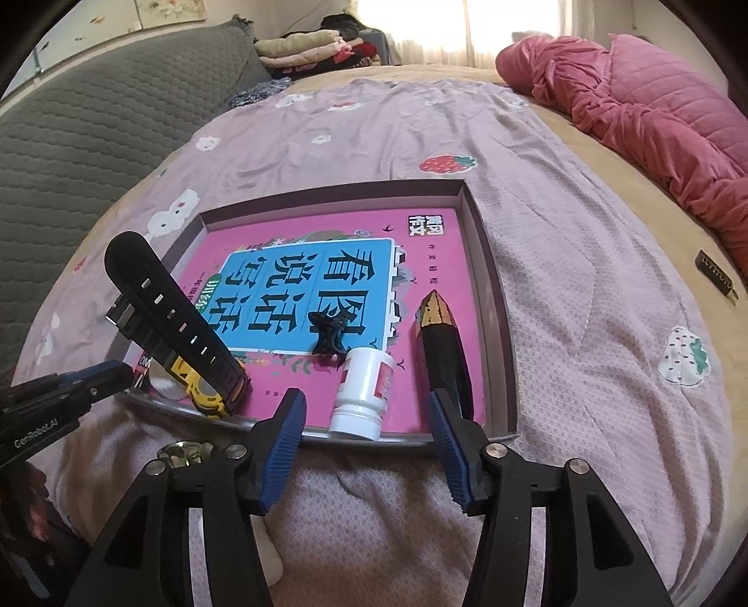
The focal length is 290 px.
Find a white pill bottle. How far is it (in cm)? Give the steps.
Position in the image: (362, 397)
Opposite edges: (339, 387), (388, 397)
Apparent size = sqrt((388 - 339)^2 + (397 - 387)^2) = 50 px
True size ≈ 2.5 cm
Distance = focal length * true size / apparent size = 290 * 2.5 / 50 = 14.5 cm
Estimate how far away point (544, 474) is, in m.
0.064
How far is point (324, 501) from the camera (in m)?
0.136
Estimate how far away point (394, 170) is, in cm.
31.9
